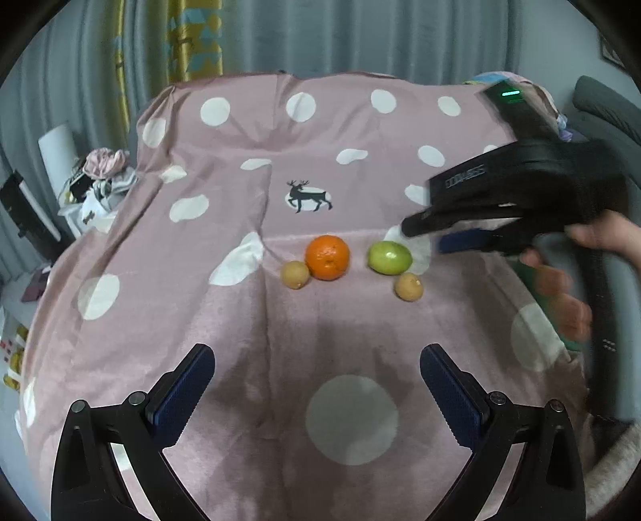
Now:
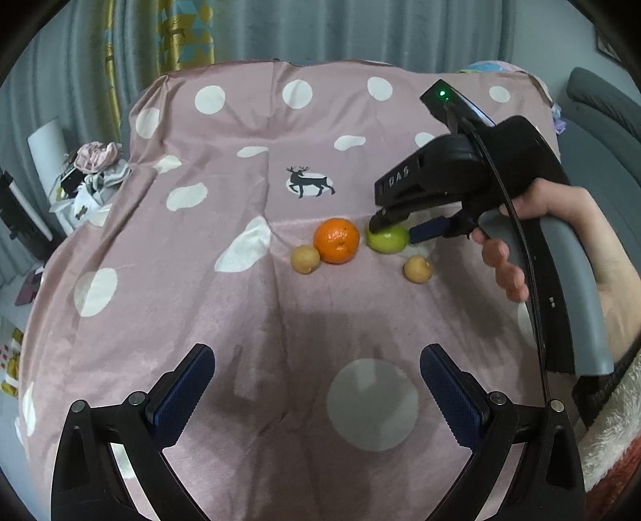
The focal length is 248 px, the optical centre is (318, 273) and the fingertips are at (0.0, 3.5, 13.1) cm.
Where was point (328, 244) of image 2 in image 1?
[317, 261]
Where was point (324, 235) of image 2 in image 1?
[314, 252]
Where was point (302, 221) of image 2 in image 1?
[295, 237]
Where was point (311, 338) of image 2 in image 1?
[297, 351]
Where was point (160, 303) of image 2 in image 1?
[157, 310]
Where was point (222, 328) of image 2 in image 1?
[212, 338]
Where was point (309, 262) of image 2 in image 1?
[298, 278]
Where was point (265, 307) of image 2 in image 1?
[252, 320]
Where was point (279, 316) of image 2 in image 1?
[265, 329]
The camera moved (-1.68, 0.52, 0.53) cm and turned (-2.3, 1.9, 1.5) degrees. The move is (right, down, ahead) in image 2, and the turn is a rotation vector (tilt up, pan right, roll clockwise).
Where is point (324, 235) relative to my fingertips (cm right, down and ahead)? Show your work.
In image 1: (314, 252)
Lens distortion: small
With the camera's turn undone = (314, 252) rotated by (2.3, -1.9, -1.5) degrees = (305, 242)
Shift in x = 305 − 324 = -19 px
Pixels from centre = 305 − 318 = -13 px
Depth = (focal length × move right − pixels from centre × move ahead) ÷ shift = (248 × (-1.68) − (-13) × 0.53) ÷ (-19) = (-416.64 − (-6.89)) ÷ (-19) = -409.75 ÷ (-19) = 21.6 cm
Right of the camera = (x − centre x) × depth ÷ focal length = (324 − 318) × 21.6 ÷ 248 = 0.5 cm
Down from the camera = (y − centre y) × depth ÷ focal length = (235 − 273) × 21.6 ÷ 248 = -3.3 cm
From the fingertips = (right, down, depth) − fingertips = (0.5, -3.3, 21.6) − (0.0, 3.5, 13.1) = (0.5, -6.8, 8.5) cm
Between the fingers? no
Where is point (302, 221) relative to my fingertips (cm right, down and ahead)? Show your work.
In image 1: (295, 237)
Lens distortion: small
With the camera's turn undone = (295, 237) rotated by (2.3, -1.9, -1.5) degrees = (285, 227)
Shift in x = 285 − 302 = -17 px
Pixels from centre = 285 − 318 = -33 px
Depth = (focal length × move right − pixels from centre × move ahead) ÷ shift = (248 × (-1.68) − (-33) × 0.53) ÷ (-17) = (-416.64 − (-17.49)) ÷ (-17) = -399.15 ÷ (-17) = 23.5 cm
Right of the camera = (x − centre x) × depth ÷ focal length = (302 − 318) × 23.5 ÷ 248 = -1.5 cm
Down from the camera = (y − centre y) × depth ÷ focal length = (221 − 273) × 23.5 ÷ 248 = -4.9 cm
From the fingertips = (right, down, depth) − fingertips = (-1.5, -4.9, 23.5) − (0.0, 3.5, 13.1) = (-1.5, -8.4, 10.4) cm
Between the fingers? no
